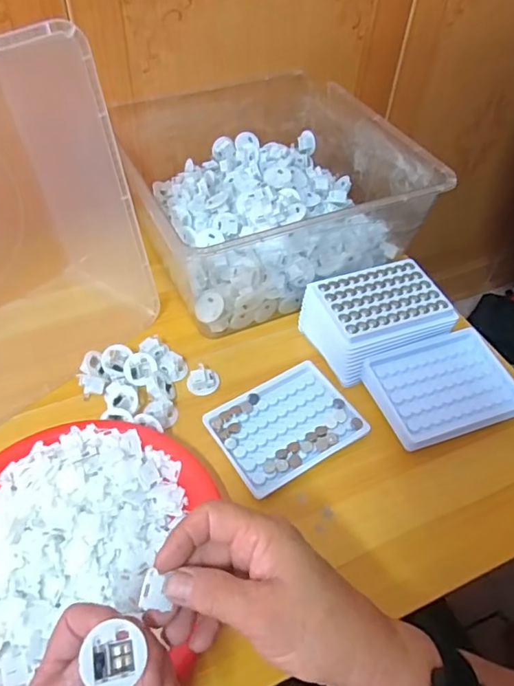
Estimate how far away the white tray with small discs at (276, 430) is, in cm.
49.5
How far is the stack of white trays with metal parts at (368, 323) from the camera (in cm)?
54.9
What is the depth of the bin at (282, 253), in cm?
62.6
